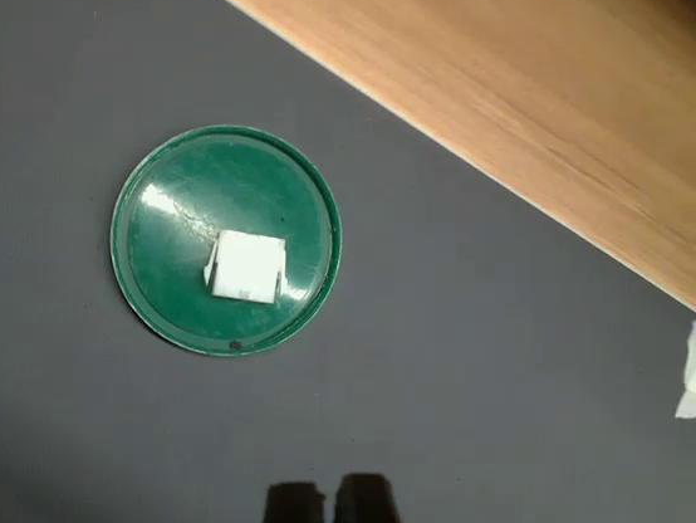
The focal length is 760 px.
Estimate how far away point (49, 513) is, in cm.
27.4
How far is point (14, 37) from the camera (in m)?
0.290
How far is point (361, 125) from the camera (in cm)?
31.9
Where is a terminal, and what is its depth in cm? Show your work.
Location: (244, 265)
Edge pixels: (209, 261), (284, 273)
Span in the image = √((284 − 209)² + (273 − 261)²) = 76 px
Physical span ≈ 2.9 cm
Depth = focal length × physical span ÷ span in the image = 760 × 2.9 ÷ 76 = 29.0 cm
